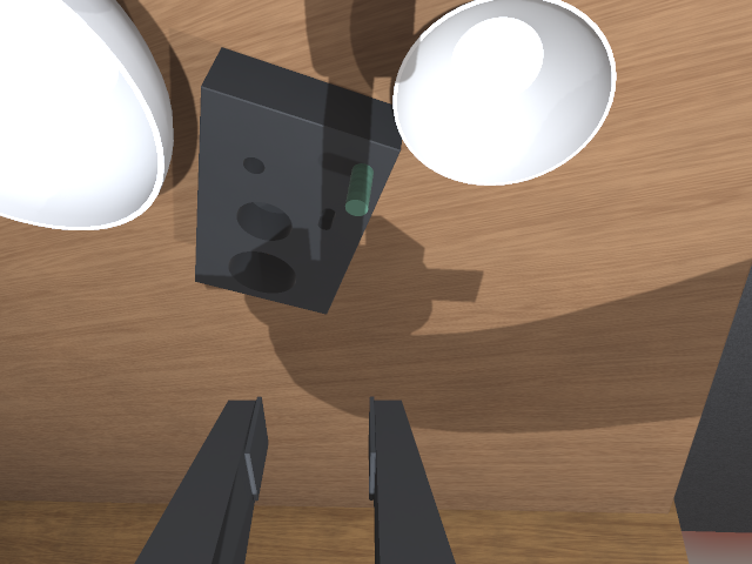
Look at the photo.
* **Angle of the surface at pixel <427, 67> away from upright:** 37°
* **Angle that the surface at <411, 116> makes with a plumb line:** 30°
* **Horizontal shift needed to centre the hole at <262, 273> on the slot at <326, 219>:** 7 centimetres
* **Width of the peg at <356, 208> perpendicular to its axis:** 1 centimetre
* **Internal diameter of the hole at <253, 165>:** 1 centimetre
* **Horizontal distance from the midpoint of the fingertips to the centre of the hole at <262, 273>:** 14 centimetres
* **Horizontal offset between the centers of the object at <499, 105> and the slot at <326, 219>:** 10 centimetres
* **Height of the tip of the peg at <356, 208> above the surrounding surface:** 2 centimetres
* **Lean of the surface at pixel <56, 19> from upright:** 90°
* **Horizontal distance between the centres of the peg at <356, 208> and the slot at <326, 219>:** 4 centimetres
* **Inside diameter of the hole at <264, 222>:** 3 centimetres
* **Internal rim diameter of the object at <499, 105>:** 8 centimetres
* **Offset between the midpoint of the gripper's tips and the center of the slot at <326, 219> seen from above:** 7 centimetres
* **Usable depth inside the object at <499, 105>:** 3 centimetres
